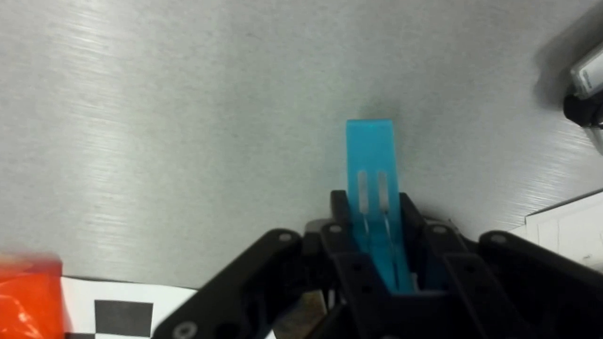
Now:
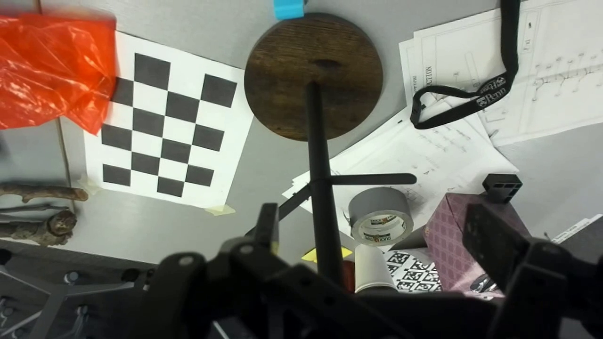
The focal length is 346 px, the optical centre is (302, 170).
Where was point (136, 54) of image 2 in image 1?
[98, 302]
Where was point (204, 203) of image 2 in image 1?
out of view
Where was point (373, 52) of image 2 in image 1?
hidden
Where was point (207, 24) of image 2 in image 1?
[209, 249]
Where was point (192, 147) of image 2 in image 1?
out of view
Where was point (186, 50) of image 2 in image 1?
[178, 284]
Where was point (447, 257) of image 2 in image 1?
out of view
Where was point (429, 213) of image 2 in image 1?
out of view
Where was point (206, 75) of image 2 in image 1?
hidden
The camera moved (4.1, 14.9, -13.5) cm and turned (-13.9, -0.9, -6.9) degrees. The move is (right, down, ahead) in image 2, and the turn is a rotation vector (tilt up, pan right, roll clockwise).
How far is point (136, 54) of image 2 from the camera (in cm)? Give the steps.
Same point in image 1: (98, 302)
Lens distortion: small
With the camera's turn undone = (98, 302) rotated by (13.9, 0.9, 6.9) degrees = (107, 189)
Parallax in y = 189 - 54 = 135 px
Pixels from centre = 189 - 170 = 19 px
Depth = (focal length · move down - pixels from centre · move ahead) / parallax = (346 · 14.9 - 19 · (-13.5)) / 135 = (5155.4 - (-256.5)) / 135 = 5411.9 / 135 = 40.1 cm
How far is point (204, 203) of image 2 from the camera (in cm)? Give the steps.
Same point in image 1: out of view, so can't triangulate
Depth ≈ 58.4 cm
